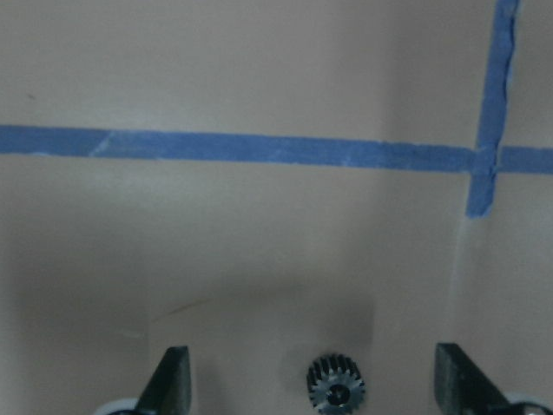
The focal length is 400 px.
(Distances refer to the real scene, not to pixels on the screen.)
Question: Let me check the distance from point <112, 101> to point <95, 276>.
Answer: Roughly 6.5 centimetres.

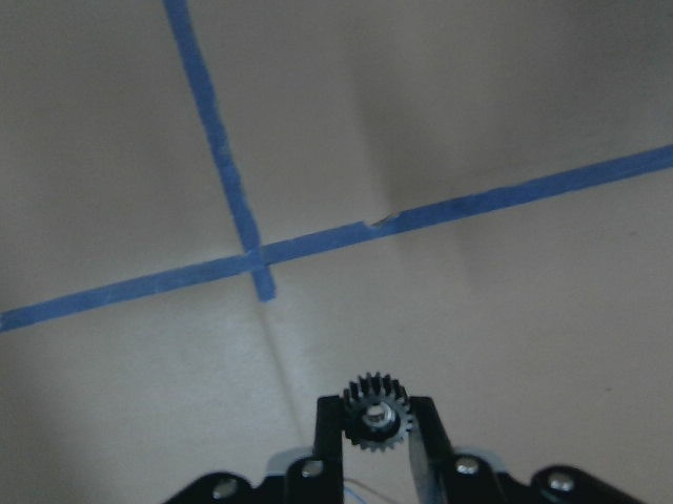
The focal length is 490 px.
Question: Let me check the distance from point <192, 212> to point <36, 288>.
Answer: Roughly 9.1 centimetres.

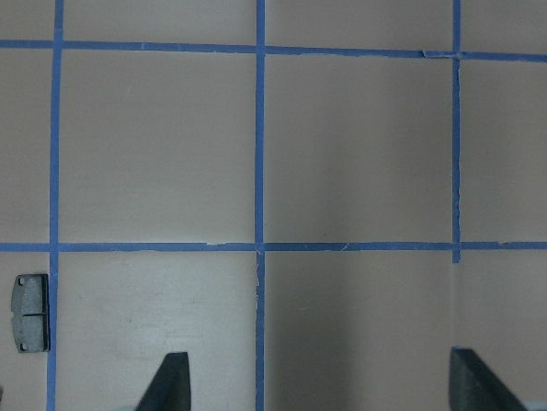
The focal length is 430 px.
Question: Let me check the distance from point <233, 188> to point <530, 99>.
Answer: Roughly 39.2 centimetres.

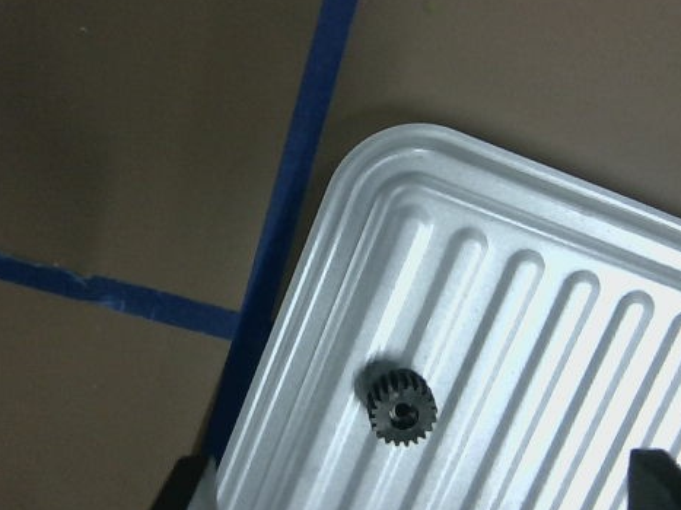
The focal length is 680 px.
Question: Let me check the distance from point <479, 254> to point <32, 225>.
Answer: Roughly 13.7 centimetres.

